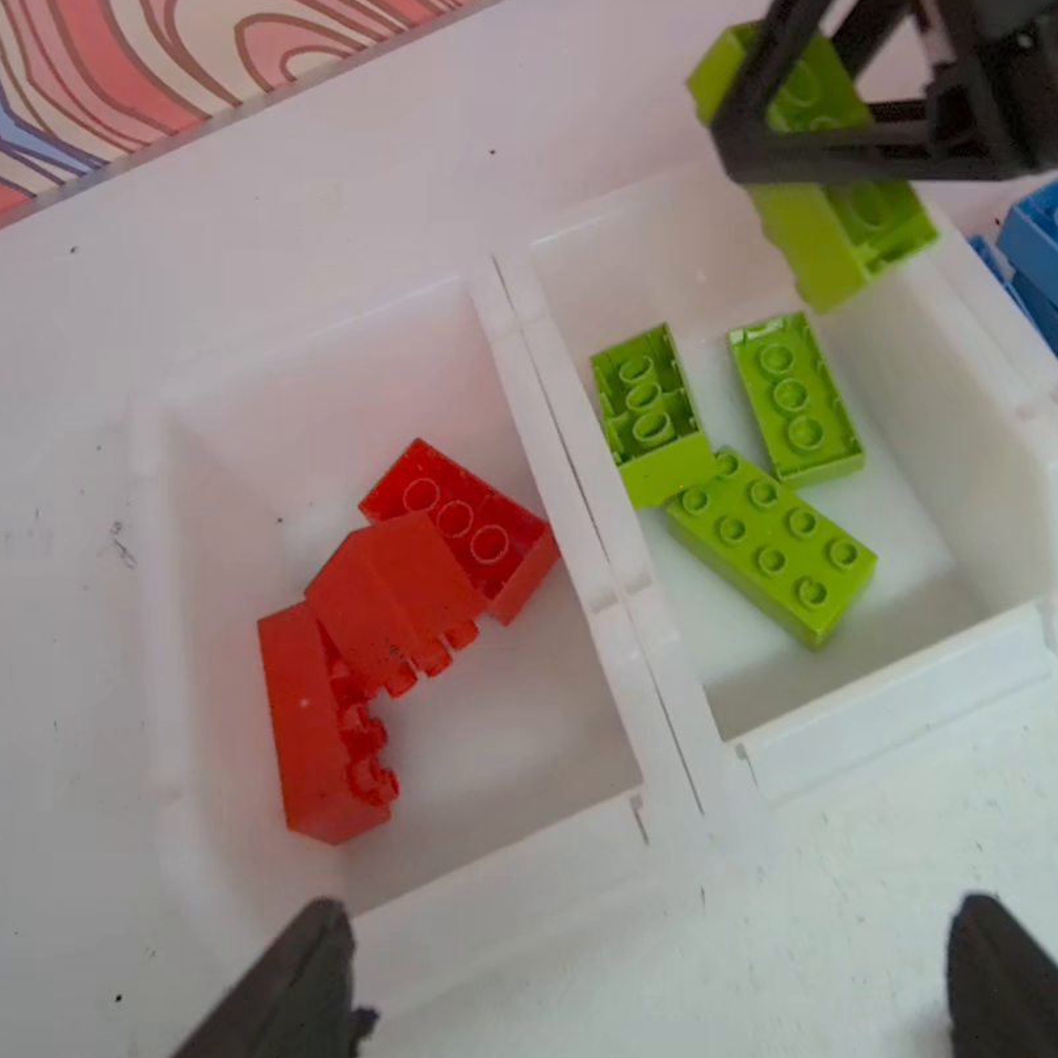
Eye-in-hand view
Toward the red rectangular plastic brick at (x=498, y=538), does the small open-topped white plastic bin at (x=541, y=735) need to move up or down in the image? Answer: up
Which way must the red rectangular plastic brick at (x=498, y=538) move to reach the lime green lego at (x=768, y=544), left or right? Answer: right
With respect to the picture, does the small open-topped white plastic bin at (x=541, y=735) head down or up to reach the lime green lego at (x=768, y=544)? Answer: up
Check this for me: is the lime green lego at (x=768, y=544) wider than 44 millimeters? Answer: no
